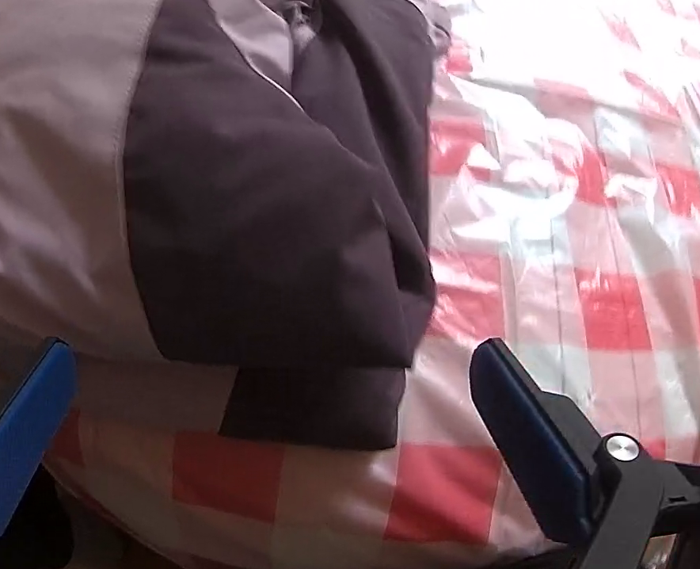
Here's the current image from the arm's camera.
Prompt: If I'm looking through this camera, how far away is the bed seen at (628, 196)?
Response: 34.0 cm

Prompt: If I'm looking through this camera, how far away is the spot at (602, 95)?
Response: 39.1 cm

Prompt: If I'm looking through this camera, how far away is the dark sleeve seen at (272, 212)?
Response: 13.8 cm

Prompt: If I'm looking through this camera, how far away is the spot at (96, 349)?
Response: 15.3 cm

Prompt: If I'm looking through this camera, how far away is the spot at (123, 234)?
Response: 13.9 cm

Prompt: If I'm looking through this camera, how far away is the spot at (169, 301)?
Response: 14.3 cm

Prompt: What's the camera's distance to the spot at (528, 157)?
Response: 34.8 cm

